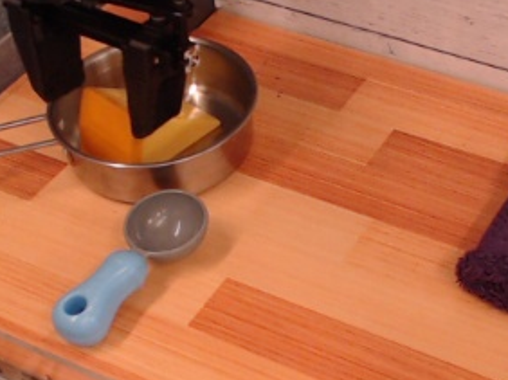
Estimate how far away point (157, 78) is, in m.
0.465
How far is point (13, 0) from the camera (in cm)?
47.7
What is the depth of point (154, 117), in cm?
48.0
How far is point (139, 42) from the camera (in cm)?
45.4
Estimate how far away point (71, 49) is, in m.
0.511
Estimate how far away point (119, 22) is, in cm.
47.2
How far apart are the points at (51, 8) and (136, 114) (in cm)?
6.0
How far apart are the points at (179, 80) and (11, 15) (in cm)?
7.8
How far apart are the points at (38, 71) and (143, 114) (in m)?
0.059
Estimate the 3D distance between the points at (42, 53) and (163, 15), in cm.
7.9
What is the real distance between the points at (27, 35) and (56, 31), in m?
0.021
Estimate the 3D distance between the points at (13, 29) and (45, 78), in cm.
2.7
